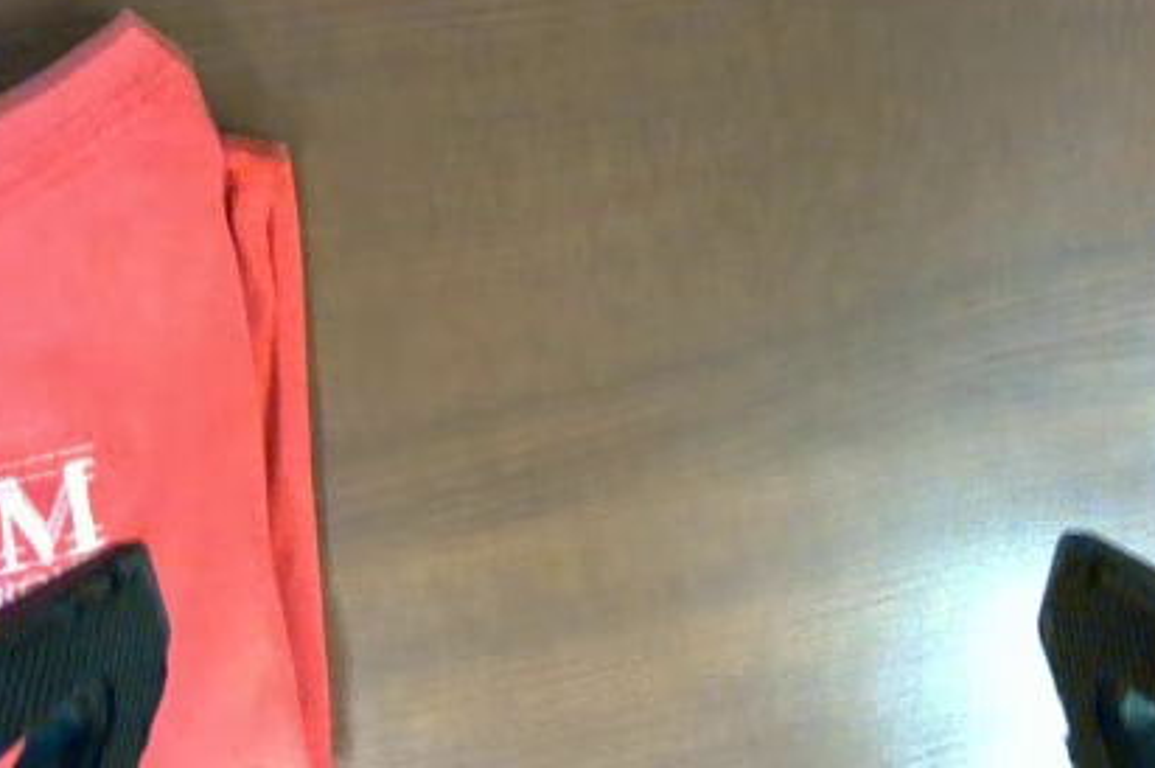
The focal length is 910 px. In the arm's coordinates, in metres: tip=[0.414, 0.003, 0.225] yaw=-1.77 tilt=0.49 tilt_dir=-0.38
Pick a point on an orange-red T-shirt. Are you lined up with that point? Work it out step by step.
Orange-red T-shirt: pixel (12, 360)
Spot straight below the gripper: (544, 377)
Error right in the picture ≈ -0.162 m
Error up in the picture ≈ 0.009 m
Picture right, in the arm's axes = (cos(yaw), sin(yaw)) = (cos(-1.77), sin(-1.77)) = (-0.198, -0.980)
Picture up, in the arm's axes = (-sin(yaw), cos(yaw)) = (0.980, -0.198)
Move = error right · picture right + error up · picture up = -0.162 · (-0.198, -0.980) + 0.009 · (0.980, -0.198) = (0.041, 0.157) m
New position = tip + move = (0.414, 0.003) + (0.041, 0.157) = (0.455, 0.160) m
Length of the move = √(0.041² + 0.157²) = 0.162 m
Lined up (within 0.02 m)? 0.162 ≥ 0.02, so no
